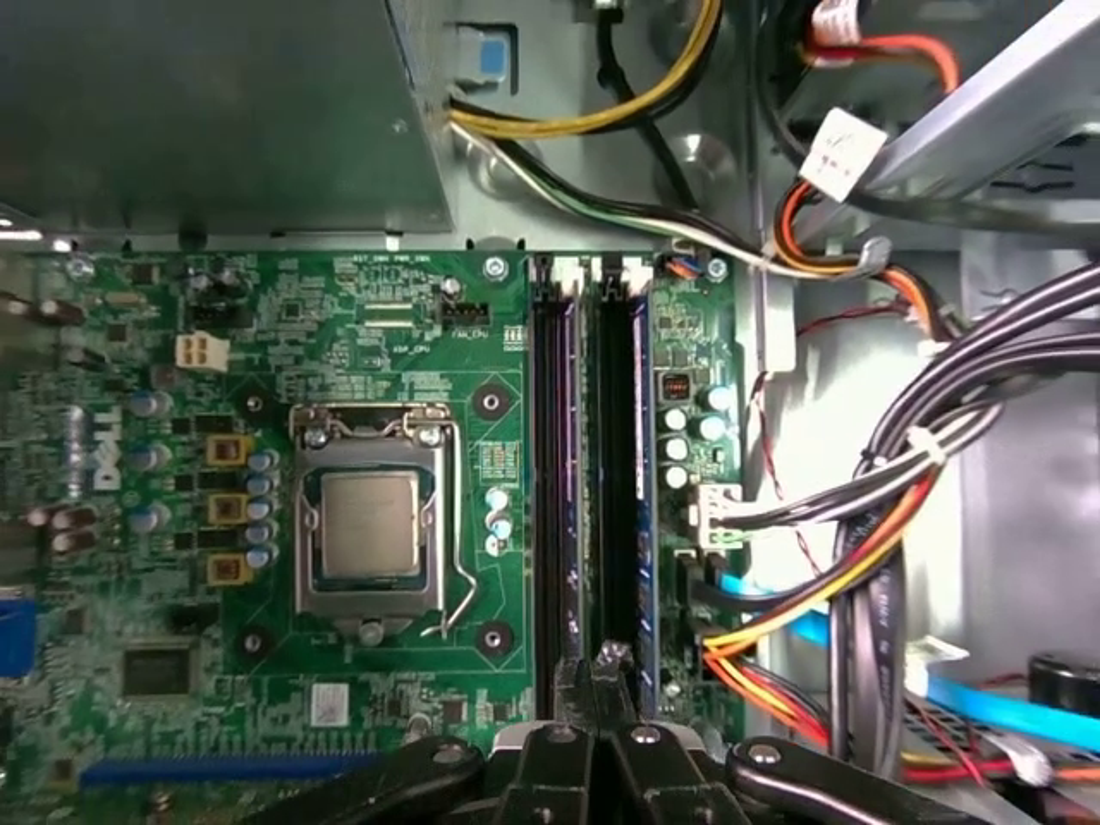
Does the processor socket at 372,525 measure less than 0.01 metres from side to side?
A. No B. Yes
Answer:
A
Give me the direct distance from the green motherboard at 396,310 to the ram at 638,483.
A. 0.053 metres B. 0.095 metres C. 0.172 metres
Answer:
B
